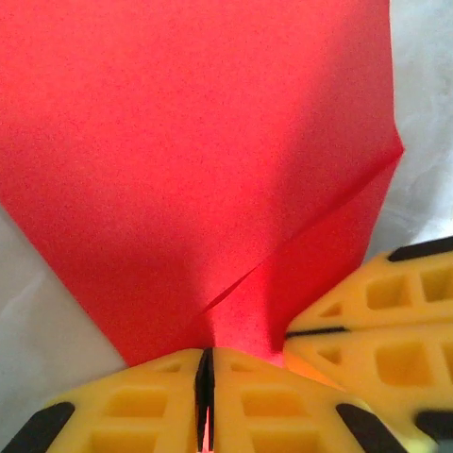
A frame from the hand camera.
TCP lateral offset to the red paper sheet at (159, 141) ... left 8 mm
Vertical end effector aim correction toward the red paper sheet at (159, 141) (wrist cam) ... up
